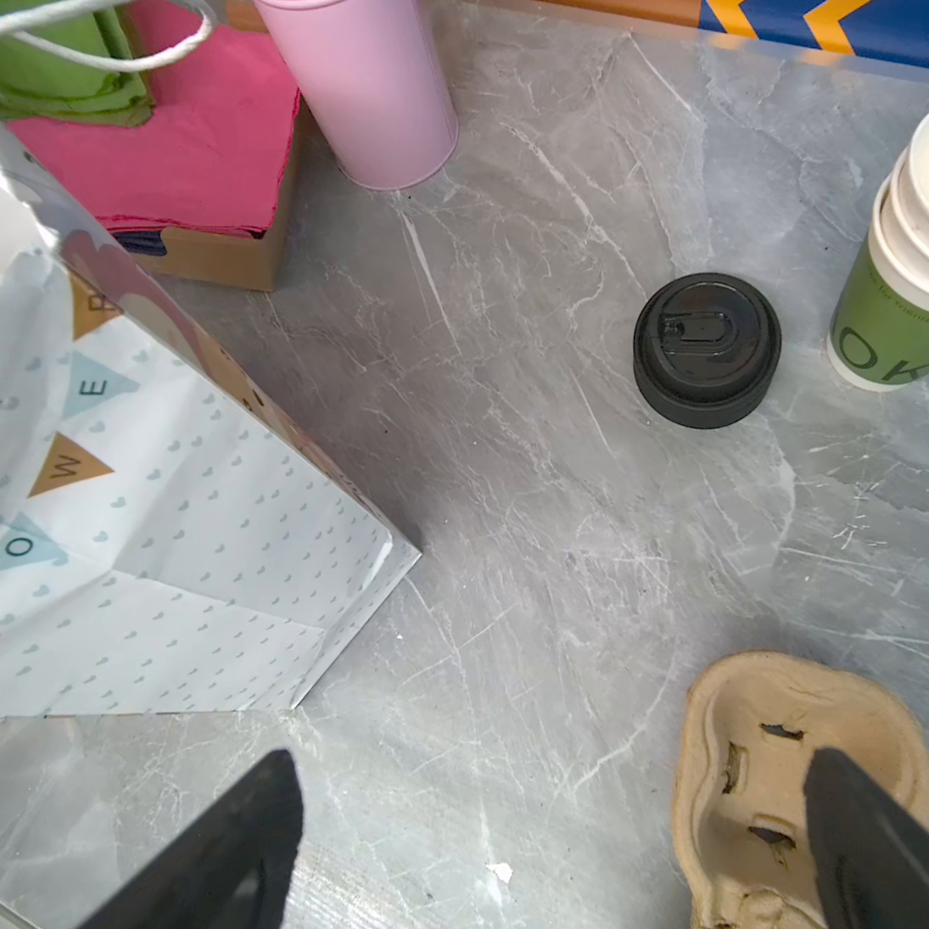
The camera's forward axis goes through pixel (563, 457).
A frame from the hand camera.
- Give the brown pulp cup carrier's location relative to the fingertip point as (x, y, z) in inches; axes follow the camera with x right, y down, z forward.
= (4.3, 2.6, 7.2)
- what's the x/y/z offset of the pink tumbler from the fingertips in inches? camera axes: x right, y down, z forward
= (-4.9, -11.9, 10.0)
